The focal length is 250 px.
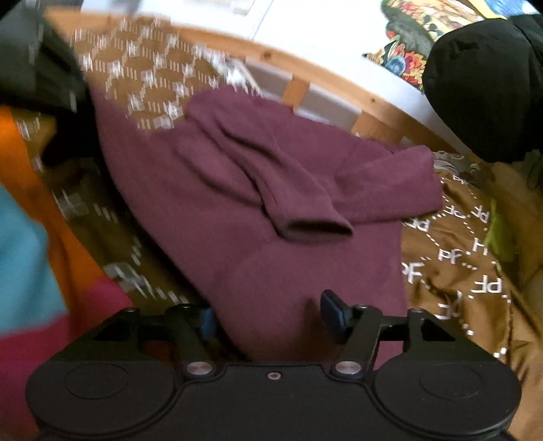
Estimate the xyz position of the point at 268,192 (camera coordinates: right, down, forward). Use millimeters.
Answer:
(-7, -43, 252)

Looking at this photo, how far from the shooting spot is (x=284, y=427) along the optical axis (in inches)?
1.50

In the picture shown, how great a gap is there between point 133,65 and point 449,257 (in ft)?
2.048

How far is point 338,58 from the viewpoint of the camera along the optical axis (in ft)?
1.786

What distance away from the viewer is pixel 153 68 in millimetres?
394

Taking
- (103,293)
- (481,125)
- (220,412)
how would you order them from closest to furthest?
(220,412) < (103,293) < (481,125)

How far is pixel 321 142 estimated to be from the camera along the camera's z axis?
391 mm

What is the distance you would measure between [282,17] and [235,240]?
2.269 feet

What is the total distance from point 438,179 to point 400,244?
0.149m

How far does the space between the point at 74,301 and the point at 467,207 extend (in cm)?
47.7

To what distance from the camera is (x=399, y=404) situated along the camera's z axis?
40 mm

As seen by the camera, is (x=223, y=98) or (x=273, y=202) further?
(x=223, y=98)

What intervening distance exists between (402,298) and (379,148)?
0.933 feet

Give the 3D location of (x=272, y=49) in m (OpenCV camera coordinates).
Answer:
(-0.010, -0.475, 0.519)

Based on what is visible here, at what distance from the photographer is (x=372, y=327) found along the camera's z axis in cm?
7.8

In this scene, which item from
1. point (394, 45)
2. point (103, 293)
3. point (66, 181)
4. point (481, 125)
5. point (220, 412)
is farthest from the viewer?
point (394, 45)

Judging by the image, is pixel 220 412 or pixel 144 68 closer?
pixel 220 412

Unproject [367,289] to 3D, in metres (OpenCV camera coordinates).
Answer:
(0.072, 0.043, 0.189)

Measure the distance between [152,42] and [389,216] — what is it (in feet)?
1.939

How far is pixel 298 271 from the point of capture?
192 millimetres

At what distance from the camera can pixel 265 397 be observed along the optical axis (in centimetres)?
4.7

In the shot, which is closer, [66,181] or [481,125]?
[66,181]

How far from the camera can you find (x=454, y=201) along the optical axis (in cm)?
33.6
